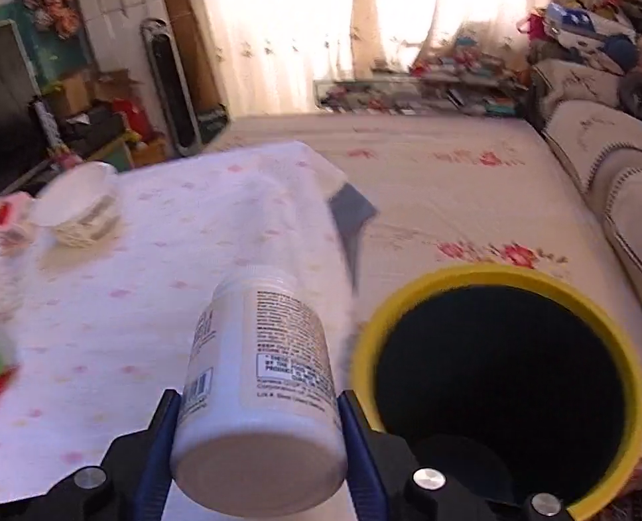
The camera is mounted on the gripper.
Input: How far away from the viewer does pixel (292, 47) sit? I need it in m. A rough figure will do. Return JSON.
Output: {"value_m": 2.50}
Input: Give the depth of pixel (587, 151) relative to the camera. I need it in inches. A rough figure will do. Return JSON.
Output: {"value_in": 49}
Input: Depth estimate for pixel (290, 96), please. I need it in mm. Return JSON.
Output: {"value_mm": 2693}
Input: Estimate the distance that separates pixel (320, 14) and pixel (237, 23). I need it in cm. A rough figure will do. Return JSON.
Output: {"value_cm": 56}
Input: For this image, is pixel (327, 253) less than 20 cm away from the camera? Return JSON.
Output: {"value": false}
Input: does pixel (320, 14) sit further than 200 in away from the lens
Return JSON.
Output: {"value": false}
